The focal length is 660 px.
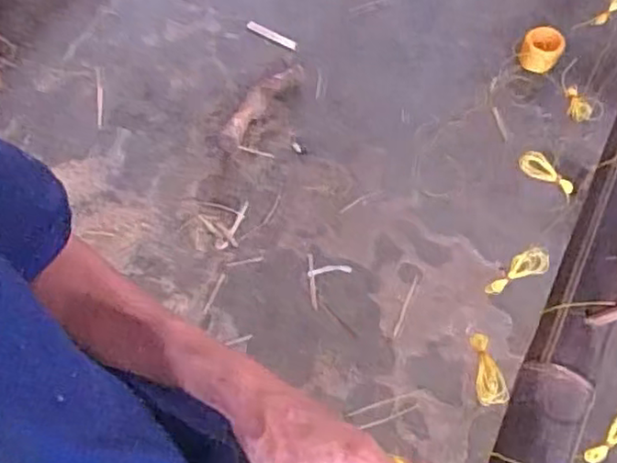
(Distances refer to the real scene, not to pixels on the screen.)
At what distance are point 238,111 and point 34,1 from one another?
73.9 cm

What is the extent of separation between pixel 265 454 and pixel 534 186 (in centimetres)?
132.4

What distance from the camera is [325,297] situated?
4.856ft

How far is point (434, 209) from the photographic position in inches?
62.83

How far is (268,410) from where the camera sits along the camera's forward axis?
395mm

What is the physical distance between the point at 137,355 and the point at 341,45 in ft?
4.911

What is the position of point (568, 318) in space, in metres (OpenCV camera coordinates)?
(0.216, 0.072, 0.541)

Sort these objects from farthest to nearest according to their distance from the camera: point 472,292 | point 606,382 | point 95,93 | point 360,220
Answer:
point 95,93 > point 360,220 > point 472,292 > point 606,382

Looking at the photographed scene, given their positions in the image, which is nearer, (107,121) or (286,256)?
(286,256)

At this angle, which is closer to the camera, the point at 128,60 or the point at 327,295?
the point at 327,295

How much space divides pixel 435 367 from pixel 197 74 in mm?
980

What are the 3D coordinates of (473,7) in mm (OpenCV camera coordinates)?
(467, -634, 1856)

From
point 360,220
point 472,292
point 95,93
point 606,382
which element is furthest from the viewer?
point 95,93

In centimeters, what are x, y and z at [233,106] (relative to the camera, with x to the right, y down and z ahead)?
(-18.9, -31.8, 168.7)

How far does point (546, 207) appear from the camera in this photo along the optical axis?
5.024ft

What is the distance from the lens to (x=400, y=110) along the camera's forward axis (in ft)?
5.621

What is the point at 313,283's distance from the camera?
4.913 feet

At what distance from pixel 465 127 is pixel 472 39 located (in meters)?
0.288

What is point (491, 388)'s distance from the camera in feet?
2.478

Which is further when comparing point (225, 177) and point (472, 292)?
point (225, 177)

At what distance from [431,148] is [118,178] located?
30.67 inches

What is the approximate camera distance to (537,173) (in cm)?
98.9

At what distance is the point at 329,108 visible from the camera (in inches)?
67.84
